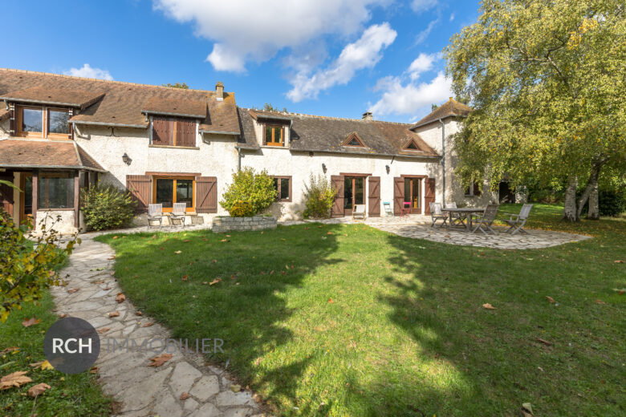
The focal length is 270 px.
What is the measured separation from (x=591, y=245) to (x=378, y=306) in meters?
7.59

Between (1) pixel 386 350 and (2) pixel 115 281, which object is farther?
(2) pixel 115 281

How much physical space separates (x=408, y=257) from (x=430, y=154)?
40.9 ft

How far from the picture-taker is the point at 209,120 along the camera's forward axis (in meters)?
12.9

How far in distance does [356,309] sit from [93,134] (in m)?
13.2

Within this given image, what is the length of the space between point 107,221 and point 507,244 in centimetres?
1349

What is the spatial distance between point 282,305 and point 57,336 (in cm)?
232

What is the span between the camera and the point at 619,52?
8156mm

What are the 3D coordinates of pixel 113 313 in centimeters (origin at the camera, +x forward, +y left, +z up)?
(336, 252, -132)

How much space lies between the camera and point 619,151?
28.8 feet

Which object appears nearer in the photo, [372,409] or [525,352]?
[372,409]

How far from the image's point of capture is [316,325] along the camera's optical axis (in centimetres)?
302

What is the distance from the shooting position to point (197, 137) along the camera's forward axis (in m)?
12.4

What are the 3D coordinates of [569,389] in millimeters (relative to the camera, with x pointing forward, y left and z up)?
(2127, -2050, -1447)

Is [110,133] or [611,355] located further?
[110,133]

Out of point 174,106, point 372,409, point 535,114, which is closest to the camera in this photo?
point 372,409

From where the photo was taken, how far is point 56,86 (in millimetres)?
12023

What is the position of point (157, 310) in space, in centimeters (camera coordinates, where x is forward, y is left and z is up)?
(338, 197, -130)

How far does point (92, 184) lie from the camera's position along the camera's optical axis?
10.7 metres

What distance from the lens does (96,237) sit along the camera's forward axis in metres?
8.41

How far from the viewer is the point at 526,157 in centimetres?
960

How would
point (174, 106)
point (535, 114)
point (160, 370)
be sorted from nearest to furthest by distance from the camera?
point (160, 370) < point (535, 114) < point (174, 106)

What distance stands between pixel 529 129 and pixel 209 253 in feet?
37.4
